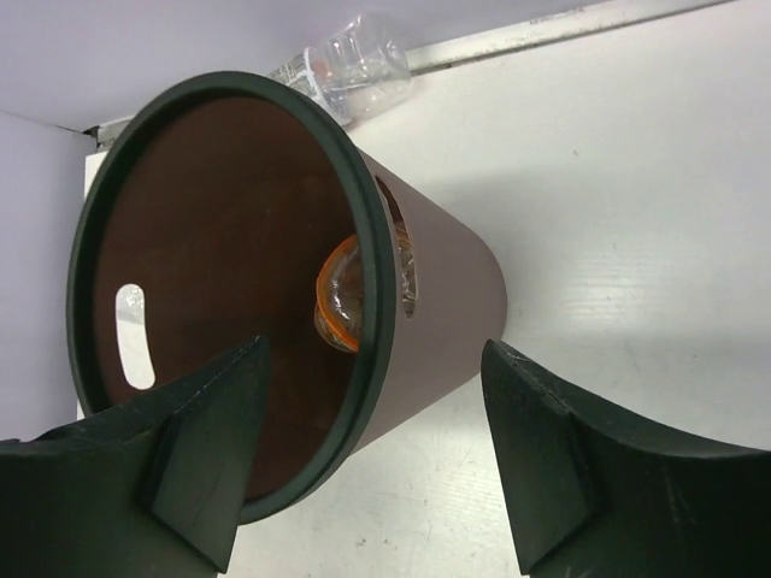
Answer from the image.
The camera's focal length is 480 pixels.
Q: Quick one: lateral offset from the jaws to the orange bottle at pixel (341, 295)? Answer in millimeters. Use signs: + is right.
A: -17
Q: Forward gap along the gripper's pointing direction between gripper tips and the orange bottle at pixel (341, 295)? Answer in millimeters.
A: 62
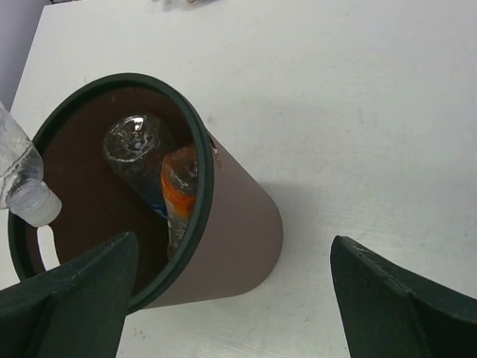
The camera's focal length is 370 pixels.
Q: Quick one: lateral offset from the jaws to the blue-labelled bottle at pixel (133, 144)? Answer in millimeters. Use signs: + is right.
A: -93
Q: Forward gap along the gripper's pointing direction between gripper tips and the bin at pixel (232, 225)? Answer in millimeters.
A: 101
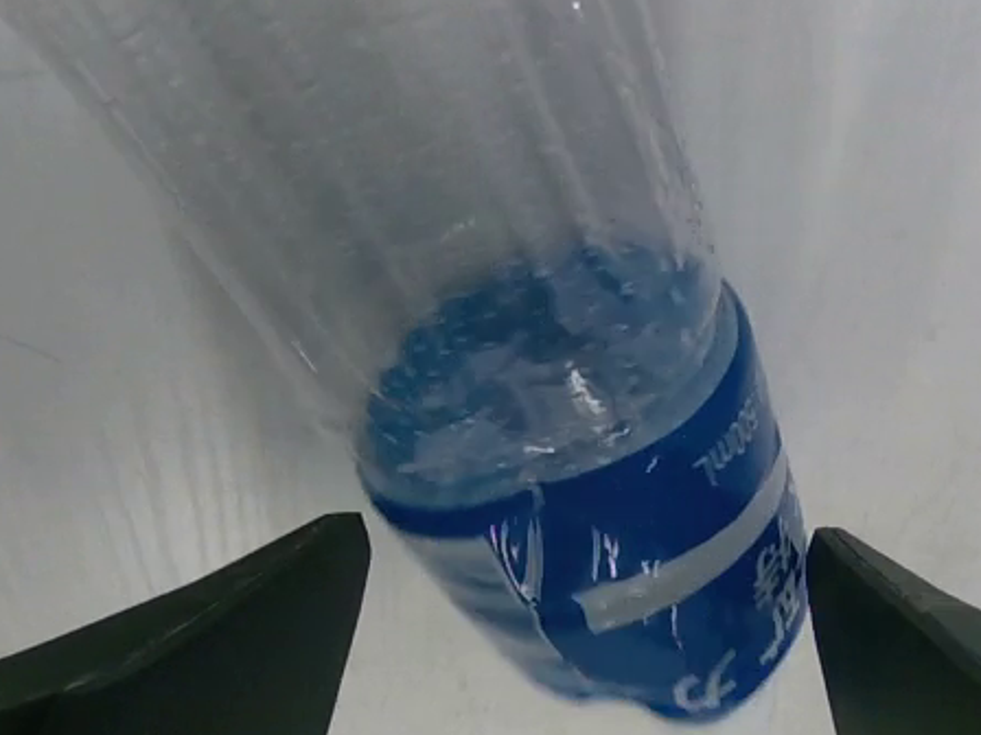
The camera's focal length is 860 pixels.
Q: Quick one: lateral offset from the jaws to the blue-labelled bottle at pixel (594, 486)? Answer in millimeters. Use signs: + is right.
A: 3
